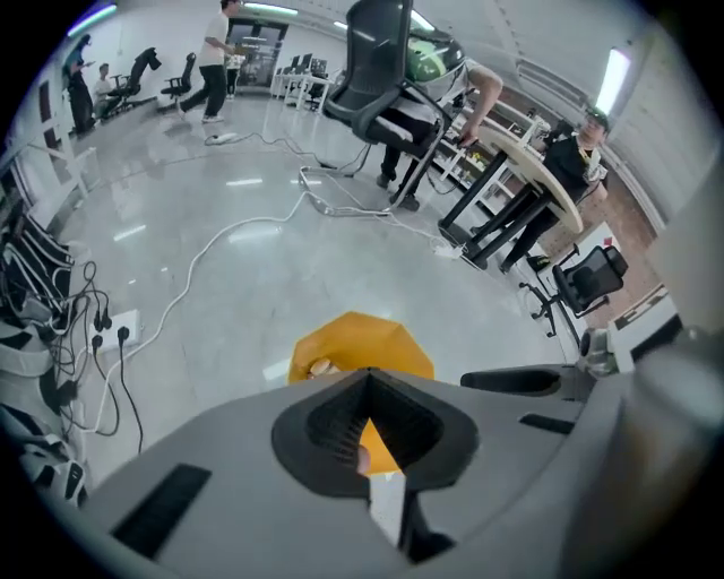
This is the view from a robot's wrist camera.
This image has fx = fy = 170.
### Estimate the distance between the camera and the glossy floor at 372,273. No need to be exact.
717 mm.

